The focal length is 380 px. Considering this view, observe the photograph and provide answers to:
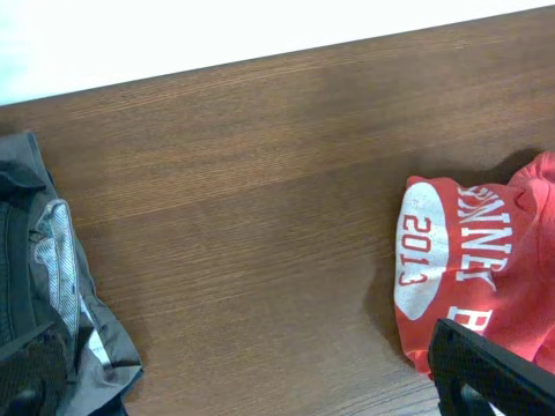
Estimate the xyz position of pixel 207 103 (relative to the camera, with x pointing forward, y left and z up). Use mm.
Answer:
(412, 78, 116)

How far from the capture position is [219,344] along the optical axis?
368 mm

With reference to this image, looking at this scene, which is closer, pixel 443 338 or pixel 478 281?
pixel 443 338

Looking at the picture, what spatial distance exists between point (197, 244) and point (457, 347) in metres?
0.32

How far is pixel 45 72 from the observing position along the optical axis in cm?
34.5

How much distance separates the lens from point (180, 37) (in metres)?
0.36

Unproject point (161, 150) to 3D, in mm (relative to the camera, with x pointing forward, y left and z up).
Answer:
(394, 125, 61)

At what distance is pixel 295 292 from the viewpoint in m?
0.39

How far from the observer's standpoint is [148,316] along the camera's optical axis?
1.187 ft

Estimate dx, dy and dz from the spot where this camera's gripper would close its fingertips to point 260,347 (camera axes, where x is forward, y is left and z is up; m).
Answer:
(0.279, 0.009, -0.105)

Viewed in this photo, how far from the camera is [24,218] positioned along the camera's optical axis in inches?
11.60

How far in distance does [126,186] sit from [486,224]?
368 millimetres

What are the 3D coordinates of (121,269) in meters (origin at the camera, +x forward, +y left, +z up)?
(0.365, 0.156, -0.062)

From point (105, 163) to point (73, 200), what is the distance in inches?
1.97

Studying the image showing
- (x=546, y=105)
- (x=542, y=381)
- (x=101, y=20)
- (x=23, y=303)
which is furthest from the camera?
(x=546, y=105)

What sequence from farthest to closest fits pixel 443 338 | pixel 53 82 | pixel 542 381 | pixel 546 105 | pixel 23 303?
pixel 546 105
pixel 53 82
pixel 23 303
pixel 443 338
pixel 542 381

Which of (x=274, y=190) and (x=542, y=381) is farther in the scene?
(x=274, y=190)

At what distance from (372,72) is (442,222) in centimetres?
19.4

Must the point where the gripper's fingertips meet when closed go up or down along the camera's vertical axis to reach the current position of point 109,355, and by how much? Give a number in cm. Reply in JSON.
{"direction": "down", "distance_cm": 9.7}

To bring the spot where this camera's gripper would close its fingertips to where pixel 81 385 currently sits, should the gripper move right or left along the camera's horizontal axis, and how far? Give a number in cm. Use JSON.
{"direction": "left", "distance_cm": 15.0}

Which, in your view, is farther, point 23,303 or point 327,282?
point 327,282

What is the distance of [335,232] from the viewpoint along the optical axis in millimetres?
409

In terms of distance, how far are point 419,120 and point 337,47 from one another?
0.13 m

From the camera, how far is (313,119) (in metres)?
0.43

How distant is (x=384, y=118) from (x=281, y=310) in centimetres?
24.7

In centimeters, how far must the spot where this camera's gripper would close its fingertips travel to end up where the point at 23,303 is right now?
27.1

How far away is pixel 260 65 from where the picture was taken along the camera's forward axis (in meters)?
0.43
